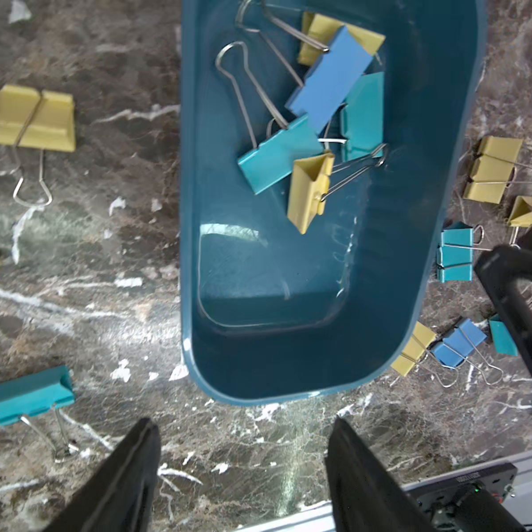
Does the blue clip at (338, 67) measure less than 7 centimeters from side to side? Return a boolean.
true
Tell me the distance between the camera and the blue clip at (338, 67).
18.3 centimeters
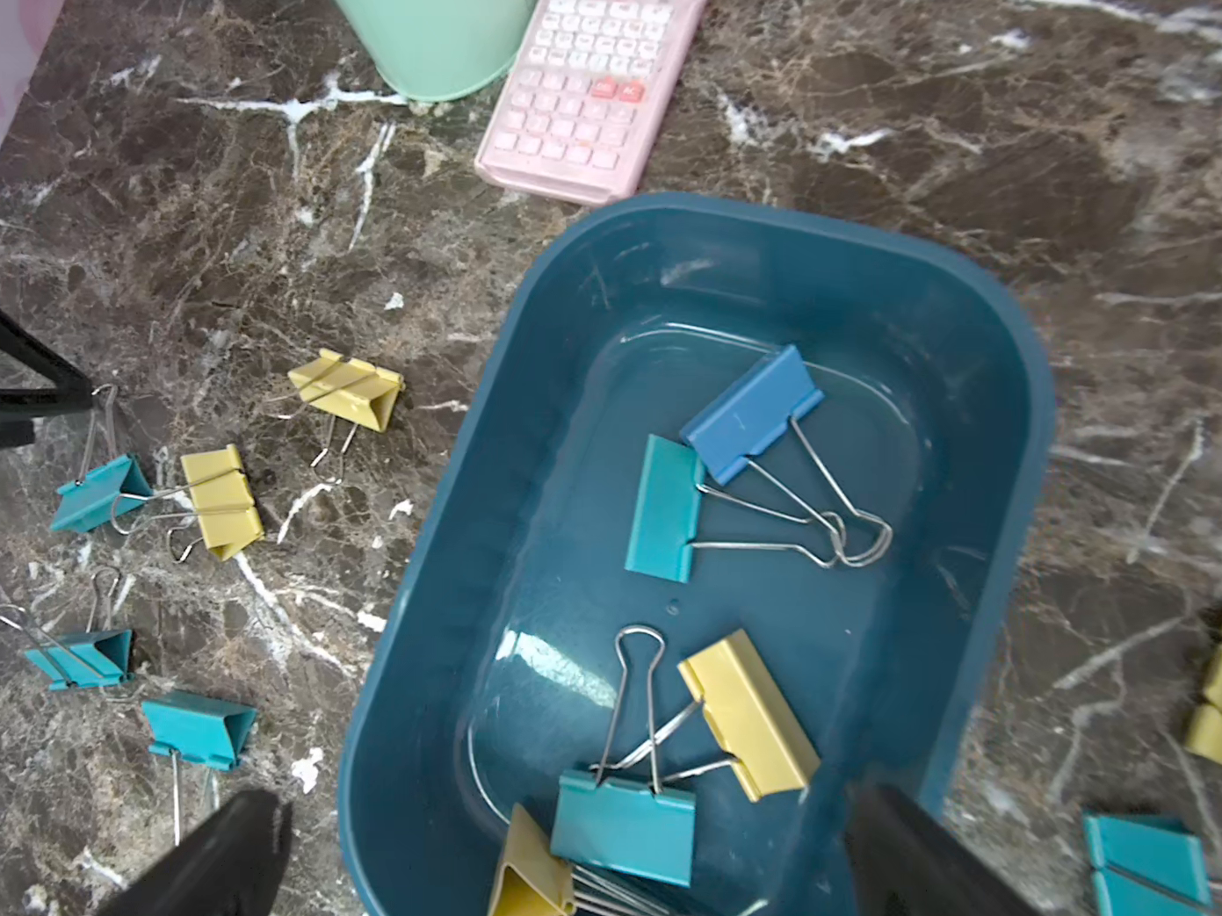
Does the yellow clip at (753, 722) measure less than 6 centimeters from side to side? Return a boolean.
true
Tell me the distance between the camera and the teal clip at (625, 825).
21.7 centimeters
